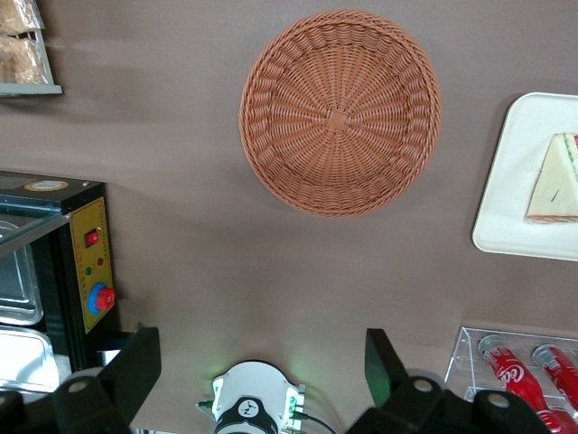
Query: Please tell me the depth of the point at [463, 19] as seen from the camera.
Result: 503 mm
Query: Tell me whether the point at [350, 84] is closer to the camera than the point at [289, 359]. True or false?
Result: true
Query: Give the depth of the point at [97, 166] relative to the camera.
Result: 624 mm
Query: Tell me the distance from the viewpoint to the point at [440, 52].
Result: 520 mm
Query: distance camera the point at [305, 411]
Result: 795 mm
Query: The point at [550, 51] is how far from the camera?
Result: 509 mm
